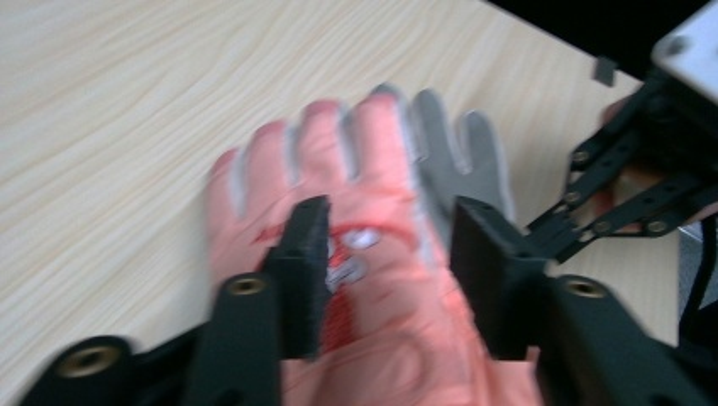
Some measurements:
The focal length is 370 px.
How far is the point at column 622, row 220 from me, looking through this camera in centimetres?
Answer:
18.4 cm
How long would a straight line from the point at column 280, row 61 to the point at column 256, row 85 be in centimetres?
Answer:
3.3 cm
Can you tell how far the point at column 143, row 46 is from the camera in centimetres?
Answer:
26.2 cm
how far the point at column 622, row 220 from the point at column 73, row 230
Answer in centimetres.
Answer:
27.9 cm
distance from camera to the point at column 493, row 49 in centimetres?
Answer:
35.4 cm
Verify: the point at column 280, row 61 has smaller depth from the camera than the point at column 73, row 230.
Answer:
No
